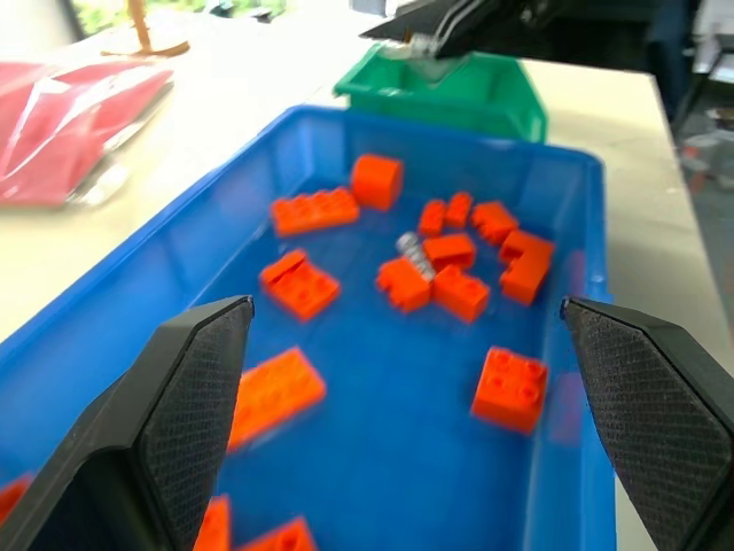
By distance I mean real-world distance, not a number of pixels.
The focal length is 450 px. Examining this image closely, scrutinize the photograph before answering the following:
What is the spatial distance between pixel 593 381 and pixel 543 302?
0.636 feet

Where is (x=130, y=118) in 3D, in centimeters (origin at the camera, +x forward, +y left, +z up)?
(45.0, 23.5, 16.4)

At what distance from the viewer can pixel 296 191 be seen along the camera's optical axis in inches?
13.97

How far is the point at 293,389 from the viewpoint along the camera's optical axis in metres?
0.218

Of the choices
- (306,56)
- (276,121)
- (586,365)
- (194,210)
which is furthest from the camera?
(306,56)

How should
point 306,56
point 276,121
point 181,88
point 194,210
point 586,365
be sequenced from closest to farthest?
point 586,365
point 194,210
point 276,121
point 181,88
point 306,56

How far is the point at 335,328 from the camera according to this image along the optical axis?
0.257m

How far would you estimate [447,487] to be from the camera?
0.195 metres

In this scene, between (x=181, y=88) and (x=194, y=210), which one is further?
(x=181, y=88)

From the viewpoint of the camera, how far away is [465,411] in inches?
8.67

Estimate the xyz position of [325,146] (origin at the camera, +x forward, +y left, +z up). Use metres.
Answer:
(0.359, 0.030, 0.107)

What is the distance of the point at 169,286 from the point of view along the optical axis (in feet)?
0.811

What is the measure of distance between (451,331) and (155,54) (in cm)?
59.8

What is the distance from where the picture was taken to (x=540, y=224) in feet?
1.080

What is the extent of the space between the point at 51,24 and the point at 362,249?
85.0 cm

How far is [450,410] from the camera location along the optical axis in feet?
0.725

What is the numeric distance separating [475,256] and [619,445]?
0.232 meters

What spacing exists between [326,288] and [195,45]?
0.583 metres

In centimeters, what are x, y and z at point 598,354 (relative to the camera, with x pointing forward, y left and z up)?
(8.7, -4.6, -1.4)

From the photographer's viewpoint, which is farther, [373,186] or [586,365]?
[373,186]

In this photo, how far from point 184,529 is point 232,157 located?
0.255 meters

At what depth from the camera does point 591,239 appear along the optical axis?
23.7cm

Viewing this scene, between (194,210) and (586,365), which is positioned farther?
(194,210)
